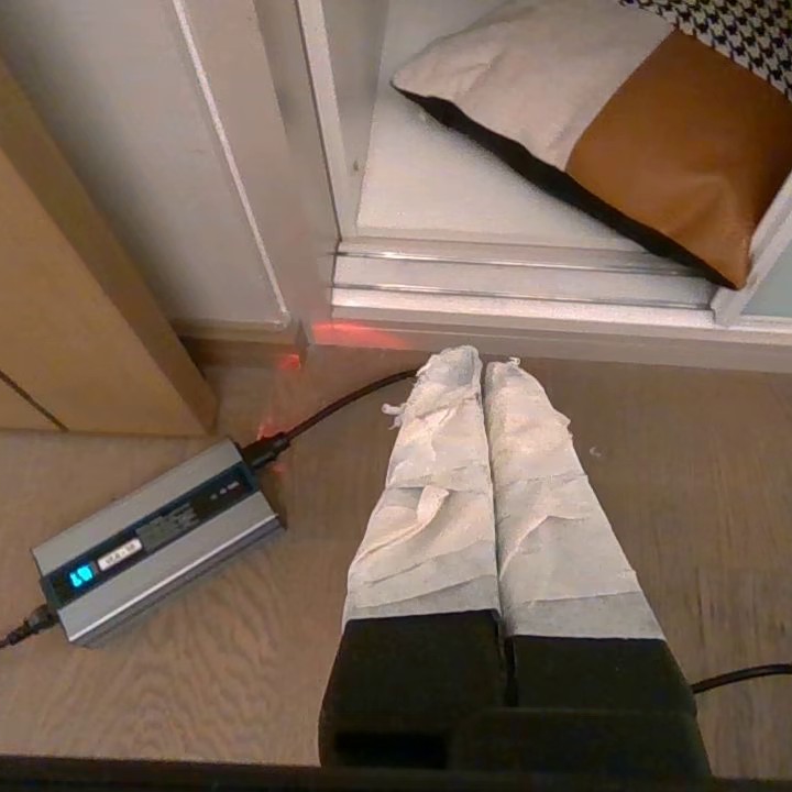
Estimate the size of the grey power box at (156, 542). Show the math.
True size: about 21.1 cm
Edge pixels: (49, 604), (257, 484)
Apparent size = sqrt((257 - 49)^2 + (604 - 484)^2) = 240 px
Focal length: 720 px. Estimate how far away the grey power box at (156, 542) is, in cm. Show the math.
Depth = focal length * true size / apparent size = 720 * 21.1 / 240 = 63.3 cm
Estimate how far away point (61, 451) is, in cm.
75.9
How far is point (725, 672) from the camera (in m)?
0.652
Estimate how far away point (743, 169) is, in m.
0.639
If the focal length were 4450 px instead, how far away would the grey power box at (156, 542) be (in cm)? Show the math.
Depth = focal length * true size / apparent size = 4450 * 21.1 / 240 = 391.2 cm
